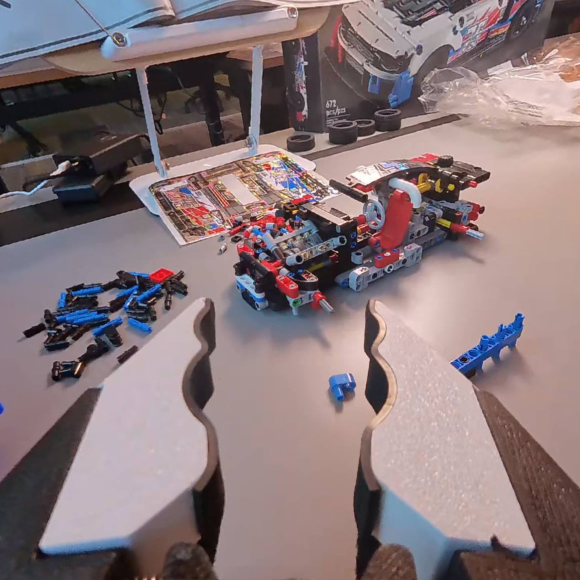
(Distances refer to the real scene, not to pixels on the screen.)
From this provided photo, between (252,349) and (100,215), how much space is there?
33.7cm

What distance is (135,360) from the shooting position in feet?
0.328

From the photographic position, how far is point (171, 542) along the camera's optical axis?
0.062 meters

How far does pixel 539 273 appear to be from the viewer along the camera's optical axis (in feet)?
1.041

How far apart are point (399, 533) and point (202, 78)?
1.954 m

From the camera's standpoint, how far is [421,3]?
2.080 feet

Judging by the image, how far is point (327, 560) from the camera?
0.160 meters

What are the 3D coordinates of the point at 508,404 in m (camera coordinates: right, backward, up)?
(0.123, -0.218, -0.065)

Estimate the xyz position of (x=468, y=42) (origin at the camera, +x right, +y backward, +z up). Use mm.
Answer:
(276, -678, 377)

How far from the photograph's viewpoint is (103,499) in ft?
0.210

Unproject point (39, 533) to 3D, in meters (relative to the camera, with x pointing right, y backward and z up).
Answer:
(-0.039, -0.058, -0.038)

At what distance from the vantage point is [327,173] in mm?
544

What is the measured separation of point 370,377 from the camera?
0.105 meters

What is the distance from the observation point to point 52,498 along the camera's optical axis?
64 mm
